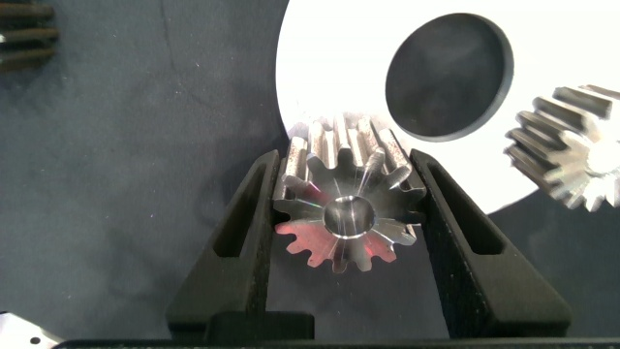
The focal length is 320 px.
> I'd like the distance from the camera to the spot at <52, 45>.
12.8 centimetres
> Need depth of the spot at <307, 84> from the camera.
12.5 centimetres
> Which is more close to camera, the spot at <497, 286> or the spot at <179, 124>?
the spot at <497, 286>
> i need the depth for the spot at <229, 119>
14.0 centimetres
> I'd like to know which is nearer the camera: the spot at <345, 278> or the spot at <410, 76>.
the spot at <410, 76>
